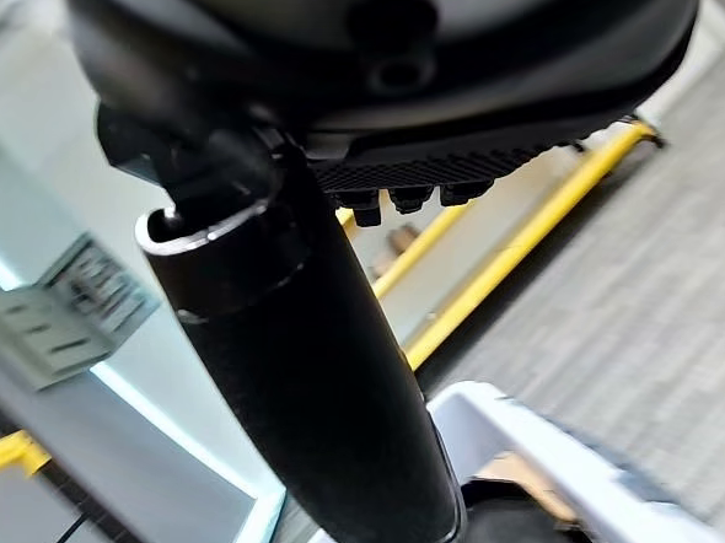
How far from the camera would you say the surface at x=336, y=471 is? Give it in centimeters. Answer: Roughly 6.9 cm.
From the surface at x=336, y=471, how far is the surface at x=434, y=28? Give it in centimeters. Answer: Roughly 7.2 cm.
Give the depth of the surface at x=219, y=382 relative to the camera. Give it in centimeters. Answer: Roughly 6.3 cm.
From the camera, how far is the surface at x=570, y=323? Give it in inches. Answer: Roughly 43.9 in.
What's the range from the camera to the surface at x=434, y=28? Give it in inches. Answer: Roughly 1.8 in.
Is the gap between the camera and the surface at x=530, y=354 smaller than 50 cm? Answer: Nope.
